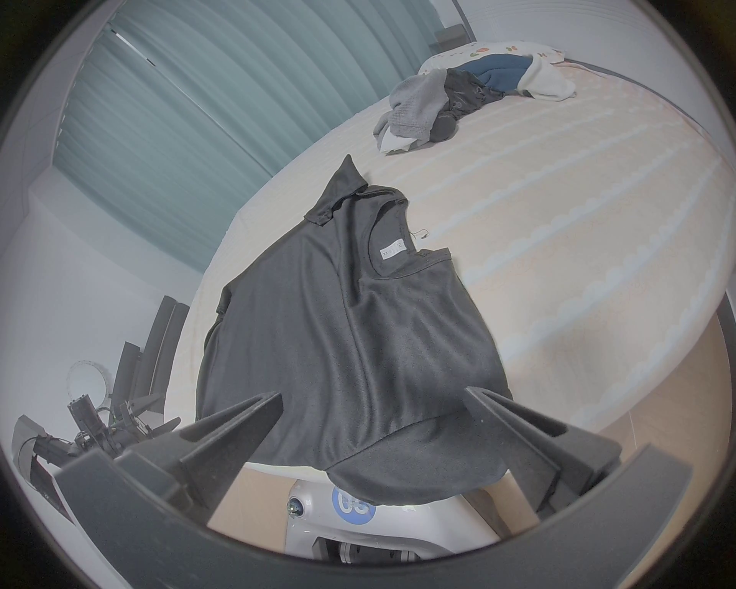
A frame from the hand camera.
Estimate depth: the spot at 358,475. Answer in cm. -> 13.6 cm.
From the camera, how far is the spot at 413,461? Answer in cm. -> 12.0 cm.
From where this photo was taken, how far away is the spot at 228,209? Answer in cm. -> 151.1 cm.
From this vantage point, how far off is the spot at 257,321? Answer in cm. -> 33.2 cm.
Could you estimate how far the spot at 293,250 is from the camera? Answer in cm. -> 37.5 cm.
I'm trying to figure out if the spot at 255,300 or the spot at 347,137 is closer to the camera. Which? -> The spot at 255,300.
